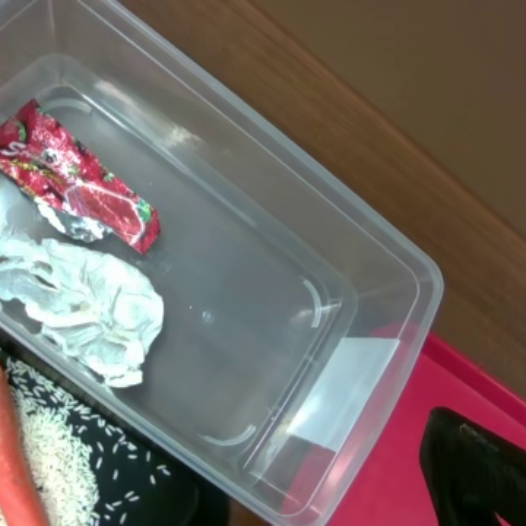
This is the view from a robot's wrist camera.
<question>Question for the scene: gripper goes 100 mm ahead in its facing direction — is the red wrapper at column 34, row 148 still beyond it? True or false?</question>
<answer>True</answer>
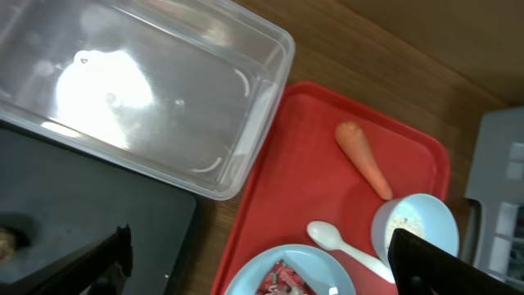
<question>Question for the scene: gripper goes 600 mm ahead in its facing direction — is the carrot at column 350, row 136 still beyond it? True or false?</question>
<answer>False</answer>
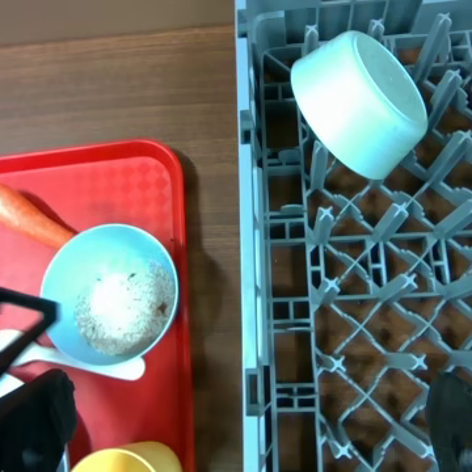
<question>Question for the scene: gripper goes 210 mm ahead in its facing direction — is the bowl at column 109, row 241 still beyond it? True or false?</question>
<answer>True</answer>
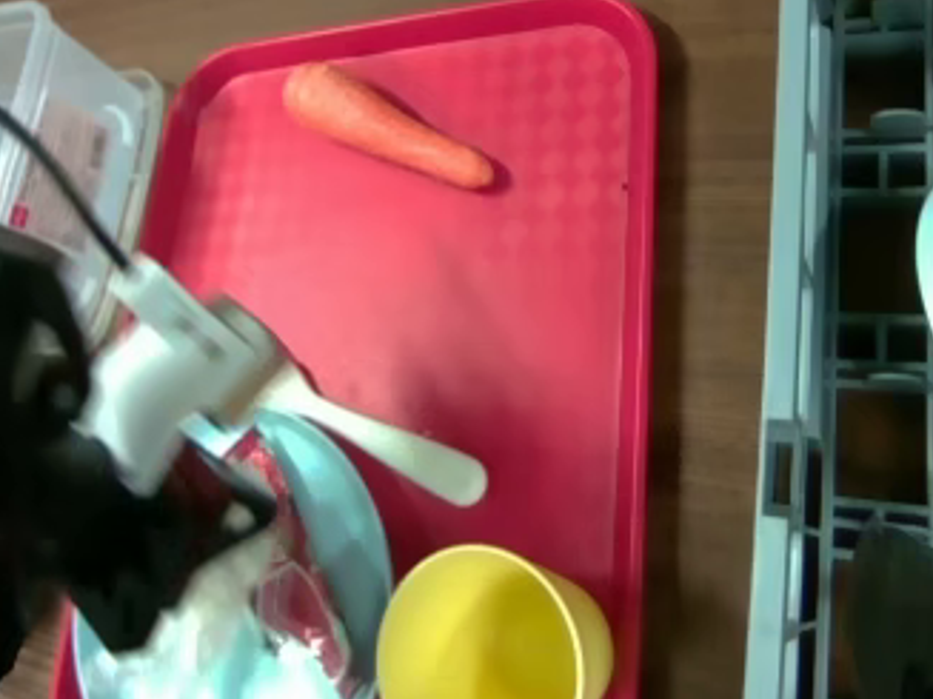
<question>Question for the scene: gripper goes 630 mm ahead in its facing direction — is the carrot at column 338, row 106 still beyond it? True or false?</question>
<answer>False</answer>
